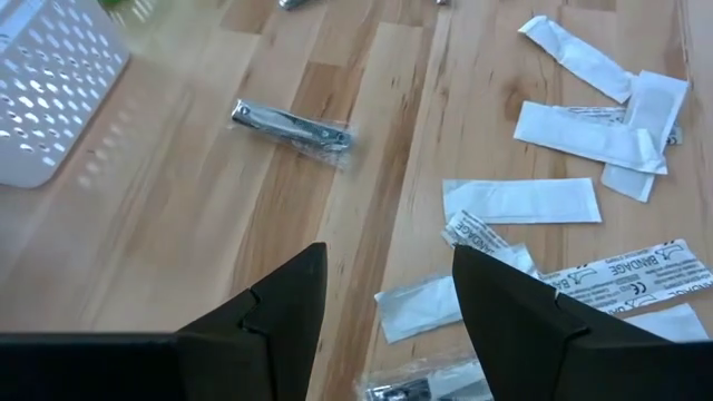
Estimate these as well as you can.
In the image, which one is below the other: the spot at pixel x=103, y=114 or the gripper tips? In the image, the gripper tips are below the spot at pixel x=103, y=114.
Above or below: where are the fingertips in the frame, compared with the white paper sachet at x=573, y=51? In the frame, the fingertips are below the white paper sachet at x=573, y=51.
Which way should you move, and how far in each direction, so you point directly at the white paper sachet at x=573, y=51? The alignment correction needed for the white paper sachet at x=573, y=51 in the tool frame is 5.7 in to the right and 2.8 in up.
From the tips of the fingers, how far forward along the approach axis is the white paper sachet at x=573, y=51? The along-axis distance from the fingertips to the white paper sachet at x=573, y=51 works out to 7.3 in.
